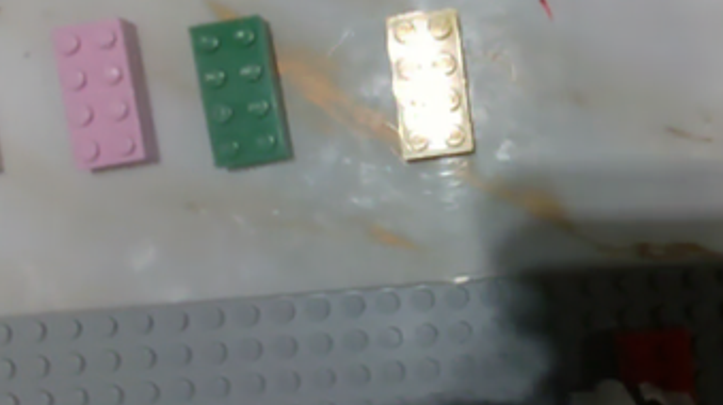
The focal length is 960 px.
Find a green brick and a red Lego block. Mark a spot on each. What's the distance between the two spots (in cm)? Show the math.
Green brick: at (231, 43), depth: about 21.6 cm
Red Lego block: at (653, 350), depth: about 21.9 cm
Offset in the image plane: about 11.8 cm
Depth offset = 21.9 - 21.6 = 0.3 cm
Total distance = sqrt(offset in the image plane^2 + depth offset^2) = sqrt(11.8^2 + 0.3^2) = 11.8 cm
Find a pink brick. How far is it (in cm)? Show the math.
Pixel: (94, 47)
Edge pixels: (91, 22), (117, 164)
Size in the image = sqrt((117 - 91)^2 + (164 - 22)^2) = 144 px
Physical size: about 3.2 cm
Depth = focal length * physical size / size in the image = 960 * 3.2 / 144 = 21.3 cm
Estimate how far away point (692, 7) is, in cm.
22.4
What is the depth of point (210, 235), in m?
0.23
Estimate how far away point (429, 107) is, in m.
0.22
